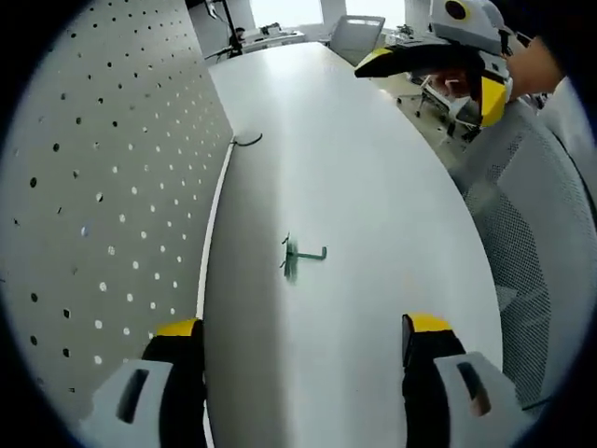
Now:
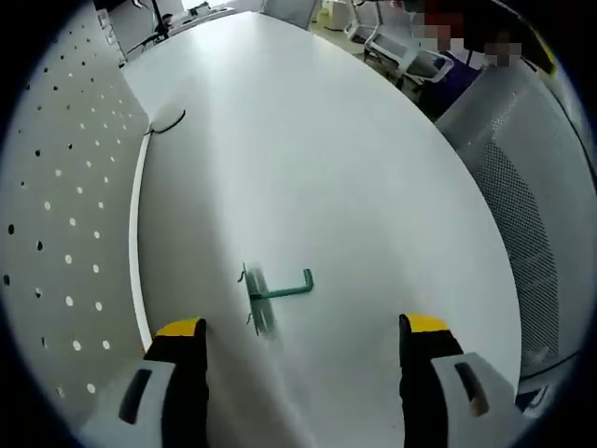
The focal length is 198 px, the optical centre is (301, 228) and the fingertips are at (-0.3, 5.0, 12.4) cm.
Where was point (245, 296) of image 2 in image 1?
[283, 251]
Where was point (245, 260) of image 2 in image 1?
[290, 232]
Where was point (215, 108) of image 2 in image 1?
[285, 129]
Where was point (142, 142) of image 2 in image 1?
[227, 150]
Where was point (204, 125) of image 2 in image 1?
[276, 143]
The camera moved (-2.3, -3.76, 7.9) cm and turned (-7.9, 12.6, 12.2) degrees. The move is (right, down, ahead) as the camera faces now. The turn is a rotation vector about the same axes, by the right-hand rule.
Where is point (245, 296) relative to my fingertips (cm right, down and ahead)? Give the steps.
In image 1: (283, 251)
Lens distortion: small
Corrected for the turn = (283, 251) rotated by (7.9, -12.6, -12.2) degrees = (241, 232)
Shift in y = 232 − 296 = -64 px
Pixels from centre = 232 − 228 = 4 px
Depth = (focal length × move down − pixels from centre × move ahead) / shift = (198 × (-3.76) − 4 × 7.9) / (-64) = (-744.48 − 31.6) / (-64) = -776.08 / (-64) = 12.1 cm
Right of the camera ≈ -3.7 cm
Down from the camera ≈ 4.5 cm
Offset = (right, down, depth) − fingertips = (-3.7, 4.5, 12.1) − (-0.3, 5.0, 12.4) = (-3.4, -0.5, -0.3) cm
If I closed now, would that point be between the fingertips? maybe
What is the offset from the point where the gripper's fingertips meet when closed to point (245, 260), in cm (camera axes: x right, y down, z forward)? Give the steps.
In image 1: (290, 232)
Lens distortion: small
Corrected for the turn = (290, 232) rotated by (7.9, -12.6, -12.2) degrees = (243, 211)
Shift in y = 211 − 260 = -49 px
Pixels from centre = 211 − 228 = -17 px
Depth = (focal length × move down − pixels from centre × move ahead) / shift = (198 × (-3.76) − (-17) × 7.9) / (-49) = (-744.48 − (-134.3)) / (-49) = -610.18 / (-49) = 12.5 cm
Right of the camera = (x − centre x) × depth / focal length = (245 − 301) × 12.5 / 198 = -3.5 cm
Down from the camera = (y − centre y) × depth / focal length = (260 − 228) × 12.5 / 198 = 2.0 cm
Offset = (right, down, depth) − fingertips = (-3.5, 2.0, 12.5) − (-0.3, 5.0, 12.4) = (-3.2, -3.0, 0.1) cm
If I closed now, would that point be between the fingertips? no
